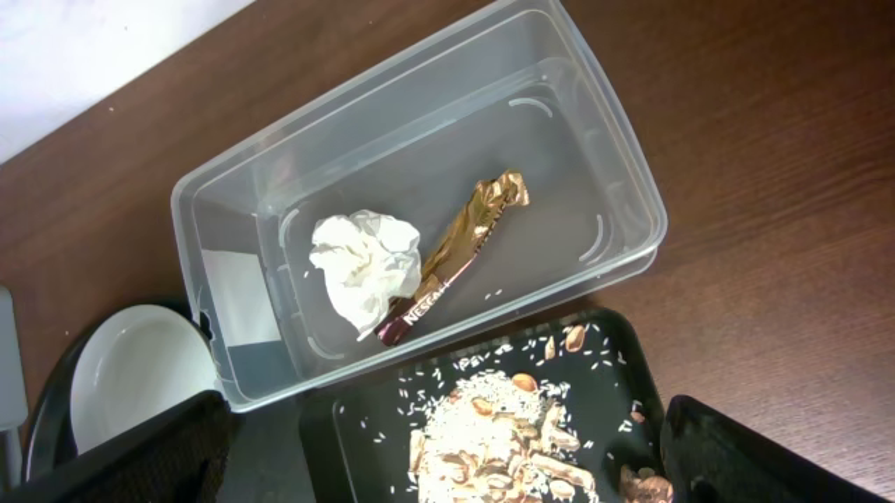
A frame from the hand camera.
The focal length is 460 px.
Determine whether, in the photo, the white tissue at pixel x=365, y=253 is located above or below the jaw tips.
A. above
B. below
A
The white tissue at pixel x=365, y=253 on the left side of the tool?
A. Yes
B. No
A
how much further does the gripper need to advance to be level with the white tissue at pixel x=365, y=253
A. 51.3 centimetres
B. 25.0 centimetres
B
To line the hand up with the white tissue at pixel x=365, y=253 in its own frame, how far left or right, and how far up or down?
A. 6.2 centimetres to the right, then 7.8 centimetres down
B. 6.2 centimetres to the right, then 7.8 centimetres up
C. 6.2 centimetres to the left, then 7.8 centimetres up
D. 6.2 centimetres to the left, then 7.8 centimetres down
D
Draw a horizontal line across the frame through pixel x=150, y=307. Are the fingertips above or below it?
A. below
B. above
A
